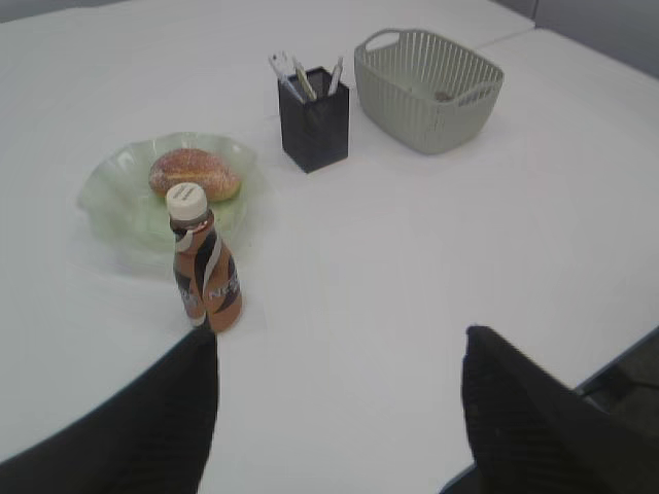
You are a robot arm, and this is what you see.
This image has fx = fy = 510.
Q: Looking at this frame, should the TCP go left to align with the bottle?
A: yep
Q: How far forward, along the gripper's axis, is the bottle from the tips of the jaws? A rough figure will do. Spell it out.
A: twelve inches
